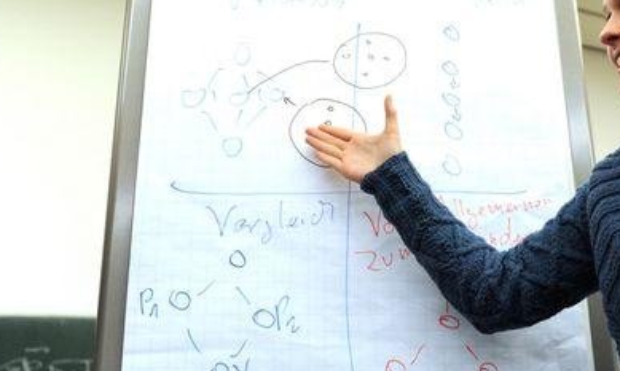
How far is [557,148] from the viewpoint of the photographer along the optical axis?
1105mm

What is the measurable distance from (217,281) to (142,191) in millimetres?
163

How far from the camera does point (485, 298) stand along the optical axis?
969 millimetres

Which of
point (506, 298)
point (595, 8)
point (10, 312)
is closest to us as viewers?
point (506, 298)

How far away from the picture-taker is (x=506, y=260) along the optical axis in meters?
0.99

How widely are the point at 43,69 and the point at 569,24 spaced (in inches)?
82.2

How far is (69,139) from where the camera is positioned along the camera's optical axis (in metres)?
2.74

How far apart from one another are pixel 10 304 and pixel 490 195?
1932 millimetres

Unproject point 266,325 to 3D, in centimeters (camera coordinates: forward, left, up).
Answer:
(101, 6, -19)

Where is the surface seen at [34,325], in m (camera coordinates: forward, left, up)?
(2.51, 0.88, -0.45)

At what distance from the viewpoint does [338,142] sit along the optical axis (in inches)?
42.6

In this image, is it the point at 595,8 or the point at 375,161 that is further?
the point at 595,8

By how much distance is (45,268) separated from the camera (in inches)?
103

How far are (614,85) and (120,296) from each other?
3577 mm

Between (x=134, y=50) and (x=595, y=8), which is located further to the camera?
(x=595, y=8)

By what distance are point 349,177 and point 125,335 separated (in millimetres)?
364

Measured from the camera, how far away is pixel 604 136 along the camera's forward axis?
3.91m

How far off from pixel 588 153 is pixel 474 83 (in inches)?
8.2

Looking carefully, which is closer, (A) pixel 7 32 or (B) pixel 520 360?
(B) pixel 520 360

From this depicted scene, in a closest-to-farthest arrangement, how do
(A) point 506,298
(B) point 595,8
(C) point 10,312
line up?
(A) point 506,298
(C) point 10,312
(B) point 595,8

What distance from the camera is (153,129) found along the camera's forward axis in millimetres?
1085

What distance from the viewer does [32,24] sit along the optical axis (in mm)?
2751

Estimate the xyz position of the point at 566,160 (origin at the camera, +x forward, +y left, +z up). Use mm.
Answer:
(1103, -391, 39)
